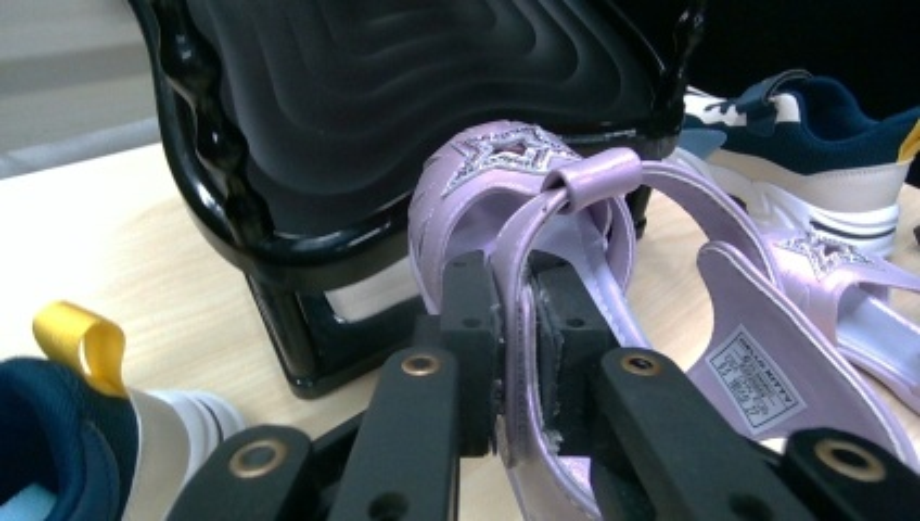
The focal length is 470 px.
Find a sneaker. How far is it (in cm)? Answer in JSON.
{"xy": [806, 159], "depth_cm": 31.4}
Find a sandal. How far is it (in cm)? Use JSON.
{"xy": [560, 200], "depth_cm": 9.5}
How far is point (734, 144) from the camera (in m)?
0.357
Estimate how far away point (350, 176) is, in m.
0.213
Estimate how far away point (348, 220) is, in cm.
19.4
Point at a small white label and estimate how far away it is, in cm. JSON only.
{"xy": [762, 391], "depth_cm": 11.5}
